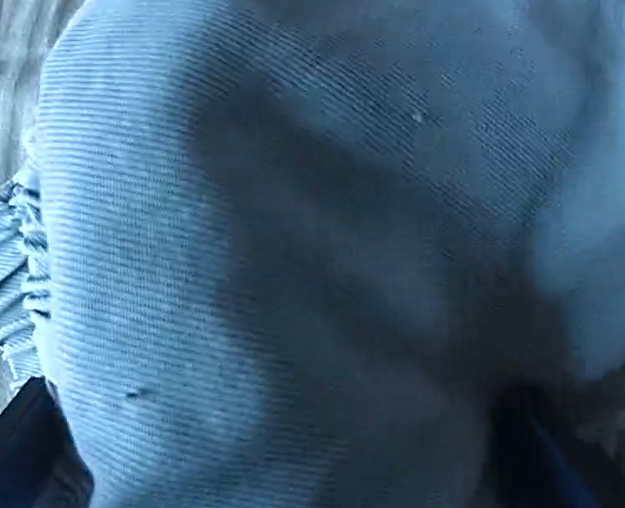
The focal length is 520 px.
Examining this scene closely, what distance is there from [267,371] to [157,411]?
18mm

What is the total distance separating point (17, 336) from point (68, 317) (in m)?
0.034

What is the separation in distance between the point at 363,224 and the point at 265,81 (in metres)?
0.029

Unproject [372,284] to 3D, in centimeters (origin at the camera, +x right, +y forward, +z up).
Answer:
(1.0, 8.6, -0.5)

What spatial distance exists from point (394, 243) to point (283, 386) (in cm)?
3.3

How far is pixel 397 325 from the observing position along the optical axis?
0.087 m

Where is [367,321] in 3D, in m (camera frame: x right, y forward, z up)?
(0.009, 0.084, -0.011)

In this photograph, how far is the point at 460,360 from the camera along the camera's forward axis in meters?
0.095

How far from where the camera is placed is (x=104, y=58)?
0.253 ft

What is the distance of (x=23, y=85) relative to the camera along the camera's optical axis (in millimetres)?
120

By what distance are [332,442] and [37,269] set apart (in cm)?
6.5

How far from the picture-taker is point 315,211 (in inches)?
3.26

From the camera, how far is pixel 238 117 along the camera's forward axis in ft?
0.254

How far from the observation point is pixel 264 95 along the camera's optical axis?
0.080 m

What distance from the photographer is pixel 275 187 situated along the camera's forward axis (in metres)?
0.079

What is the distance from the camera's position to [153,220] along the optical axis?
0.073 meters

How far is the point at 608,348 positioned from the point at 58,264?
0.117 metres

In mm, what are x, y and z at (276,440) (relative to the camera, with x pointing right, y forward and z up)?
(-5, 71, -27)
